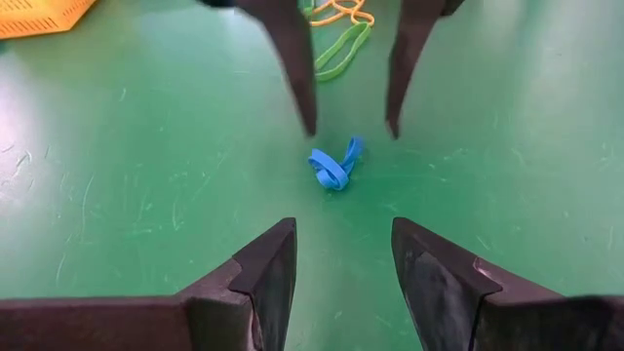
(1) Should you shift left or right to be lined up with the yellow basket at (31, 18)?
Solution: left
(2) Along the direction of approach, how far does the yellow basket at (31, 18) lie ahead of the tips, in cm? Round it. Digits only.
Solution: 28
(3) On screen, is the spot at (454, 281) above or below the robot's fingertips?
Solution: below
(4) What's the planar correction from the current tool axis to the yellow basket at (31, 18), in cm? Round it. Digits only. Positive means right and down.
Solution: [-32, -10]
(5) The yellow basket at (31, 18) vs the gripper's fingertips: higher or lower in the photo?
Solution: higher
